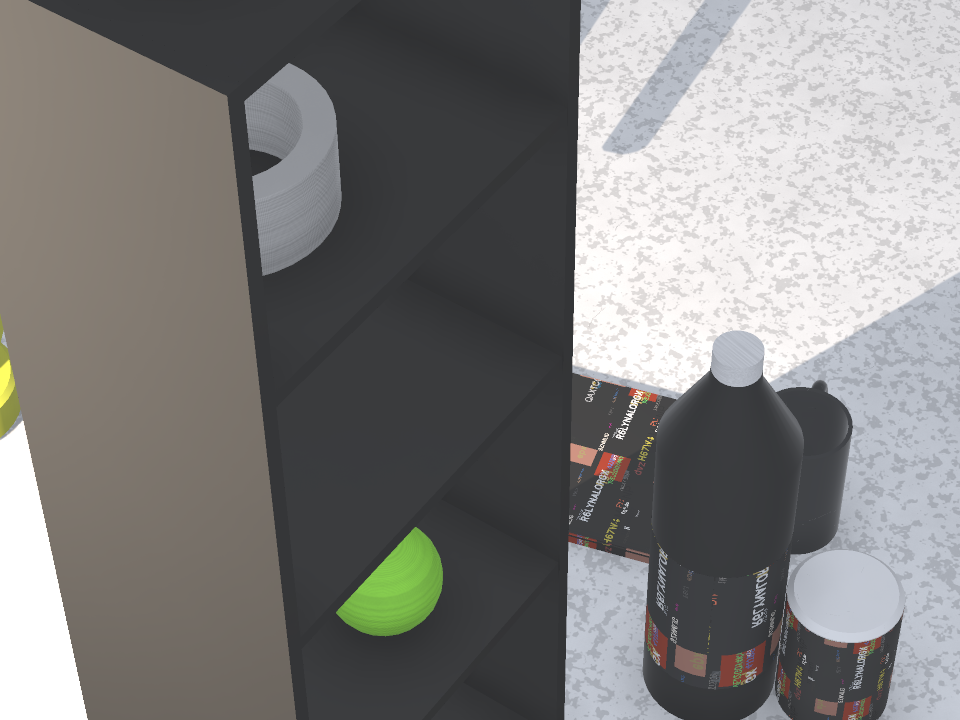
### Given the point at x=115, y=61 and the can near x=839, y=637, return the one farther from the camera.
The can near x=839, y=637 is further away.

### If I'm looking through this camera, how far away is the bottle near x=721, y=538 in m?
Maybe 1.50 meters.

### depth of the point at x=129, y=711
Give it in m.
Approximately 1.40 meters.

### How far into the scene is the point at x=487, y=719, counting from the camera in m?
About 1.64 meters.

### How much distance lies between the can near x=839, y=637 and the bottle near x=721, y=538, point to point in m?
That's roughly 0.12 meters.

### Say the depth of the point at x=582, y=103. Give it in m.
It's 2.07 meters away.

